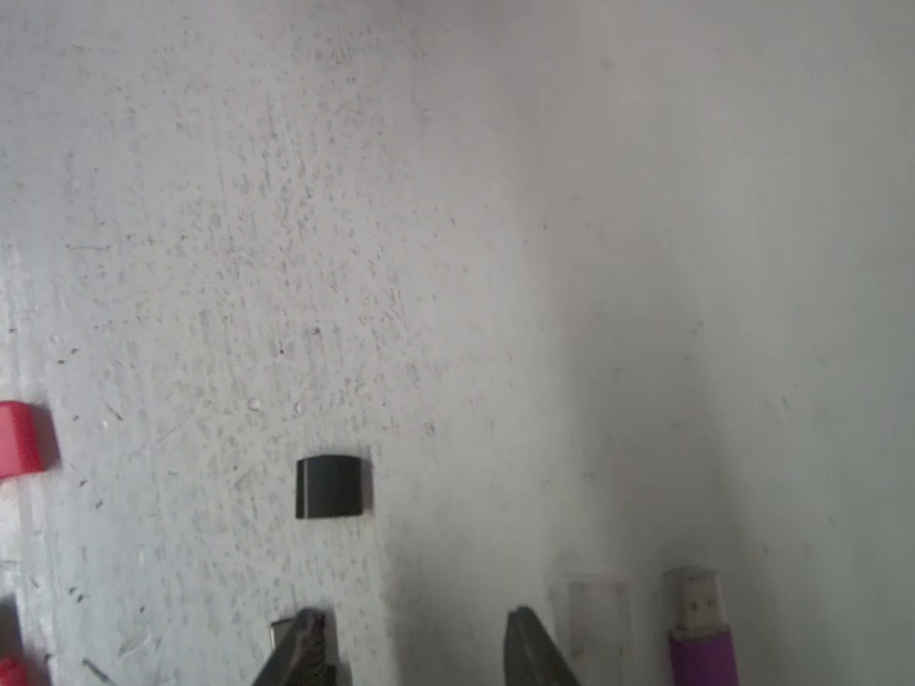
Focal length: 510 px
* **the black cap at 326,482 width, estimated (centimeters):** 1.6
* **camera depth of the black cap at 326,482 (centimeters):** 12.8
